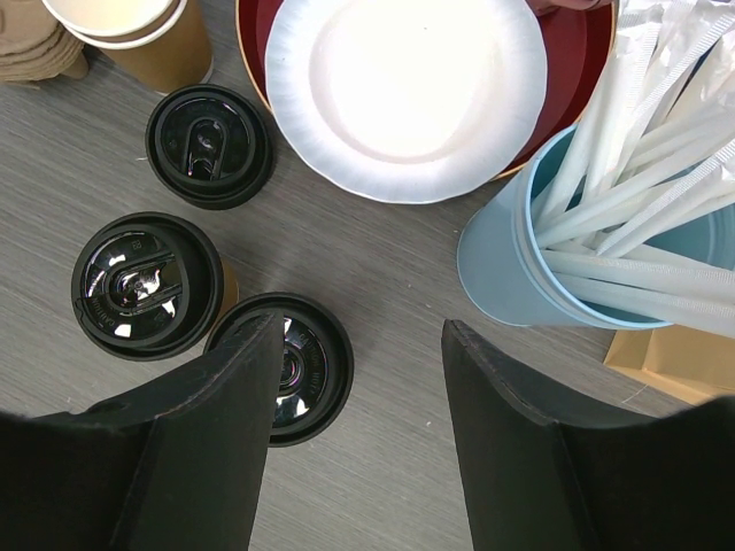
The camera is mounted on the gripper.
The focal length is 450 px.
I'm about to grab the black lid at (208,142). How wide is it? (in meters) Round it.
0.09 meters.

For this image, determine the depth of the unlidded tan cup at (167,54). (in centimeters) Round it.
31 centimeters.

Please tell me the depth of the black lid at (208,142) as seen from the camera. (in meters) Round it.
0.33 meters.

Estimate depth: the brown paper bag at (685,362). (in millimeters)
274 millimeters.

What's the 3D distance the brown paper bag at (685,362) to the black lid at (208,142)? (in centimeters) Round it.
35 centimeters.

